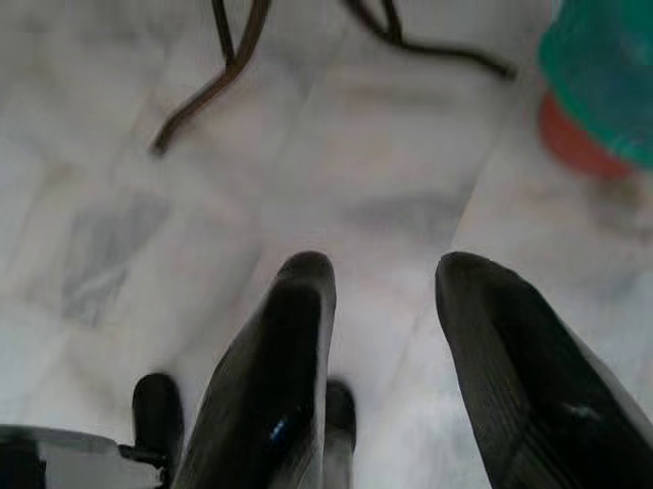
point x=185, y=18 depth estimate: 83.3 cm.
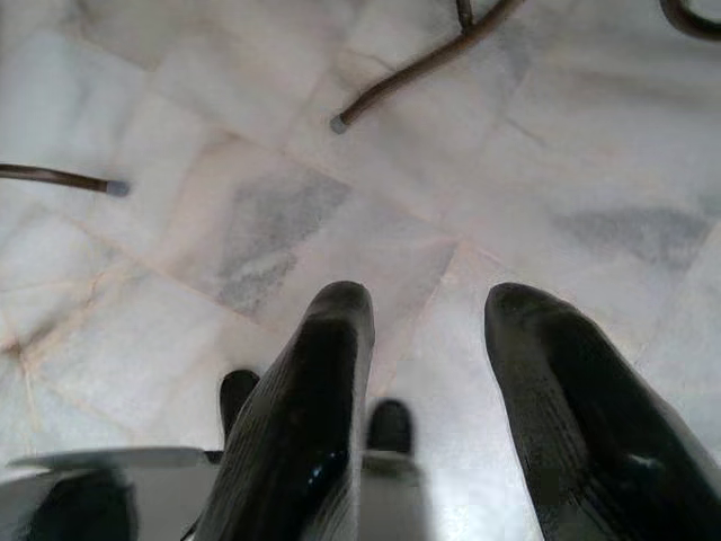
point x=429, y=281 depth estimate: 66.3 cm.
